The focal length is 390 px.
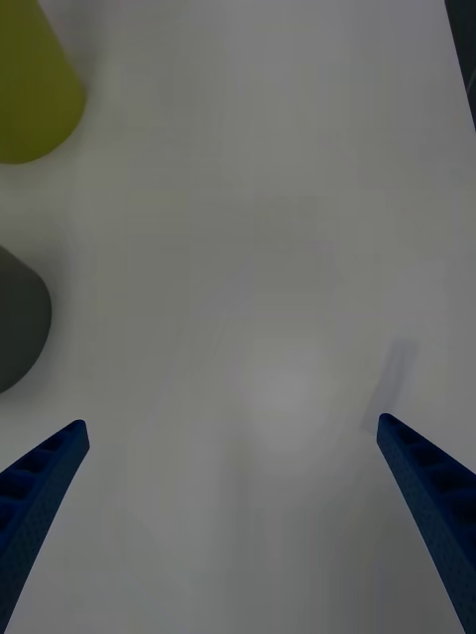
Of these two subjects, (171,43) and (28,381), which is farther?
(171,43)

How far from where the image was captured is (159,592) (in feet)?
1.012

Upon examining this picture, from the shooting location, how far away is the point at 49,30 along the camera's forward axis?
0.419 meters

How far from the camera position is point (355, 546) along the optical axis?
29.2 cm

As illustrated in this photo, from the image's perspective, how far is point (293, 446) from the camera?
32.9 cm

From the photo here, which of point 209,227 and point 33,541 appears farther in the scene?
point 209,227

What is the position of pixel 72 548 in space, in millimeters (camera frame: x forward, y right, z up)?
(338, -143, -201)

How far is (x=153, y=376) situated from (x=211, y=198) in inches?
7.87

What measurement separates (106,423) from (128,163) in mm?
298

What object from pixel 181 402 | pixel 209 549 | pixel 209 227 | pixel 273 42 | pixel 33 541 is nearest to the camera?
pixel 33 541

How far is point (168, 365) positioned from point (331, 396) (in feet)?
0.508

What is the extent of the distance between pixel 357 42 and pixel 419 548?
0.517 meters

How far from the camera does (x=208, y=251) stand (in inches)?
15.90

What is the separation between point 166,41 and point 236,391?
46.7cm

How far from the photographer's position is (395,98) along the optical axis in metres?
0.416

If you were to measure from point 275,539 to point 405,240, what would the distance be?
11.25 inches

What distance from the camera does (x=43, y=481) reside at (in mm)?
115

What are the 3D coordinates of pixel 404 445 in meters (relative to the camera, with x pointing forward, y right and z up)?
(0.124, 0.054, -0.041)

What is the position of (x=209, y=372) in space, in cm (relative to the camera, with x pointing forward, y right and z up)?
(36.5, -2.5, -5.0)

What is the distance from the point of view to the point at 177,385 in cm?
36.6

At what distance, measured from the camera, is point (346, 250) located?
37.5 centimetres

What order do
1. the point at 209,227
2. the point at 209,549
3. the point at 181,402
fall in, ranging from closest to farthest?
the point at 209,549 < the point at 181,402 < the point at 209,227

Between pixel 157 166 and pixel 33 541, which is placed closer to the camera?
pixel 33 541
